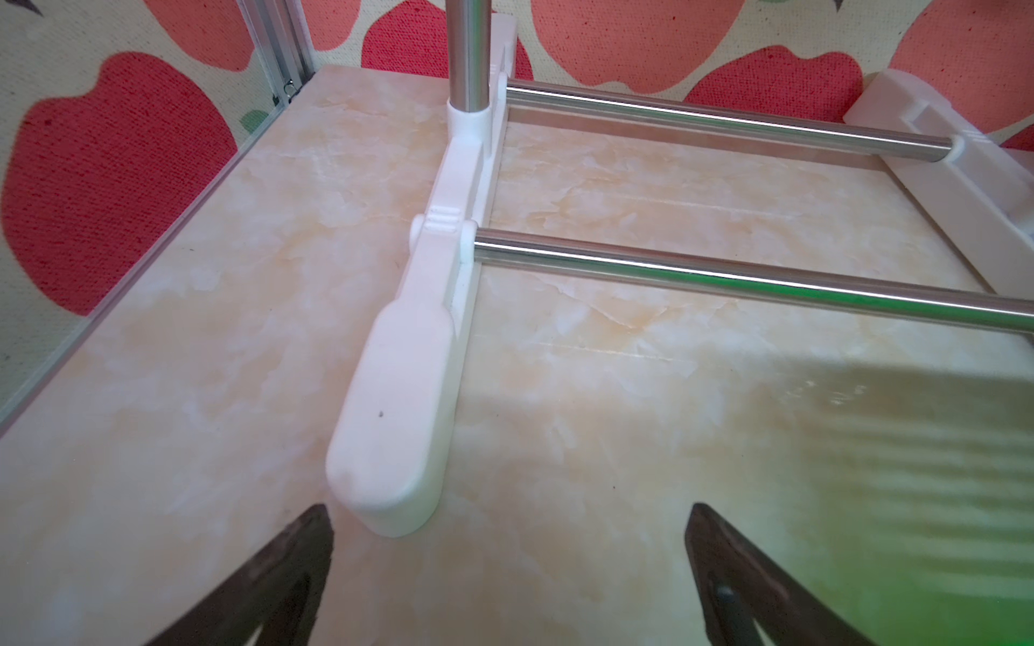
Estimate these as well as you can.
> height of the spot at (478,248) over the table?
3.4 cm
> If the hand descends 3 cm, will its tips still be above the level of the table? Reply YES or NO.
YES
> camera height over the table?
16.0 cm
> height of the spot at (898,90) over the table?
4.0 cm
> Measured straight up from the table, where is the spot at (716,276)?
3.4 cm
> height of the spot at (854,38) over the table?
5.8 cm
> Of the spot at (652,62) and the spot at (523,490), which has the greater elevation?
The spot at (652,62)
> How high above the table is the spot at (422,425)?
4.2 cm
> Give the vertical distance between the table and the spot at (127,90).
3.0 cm
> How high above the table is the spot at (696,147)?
0.0 cm
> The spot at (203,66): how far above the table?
1.6 cm
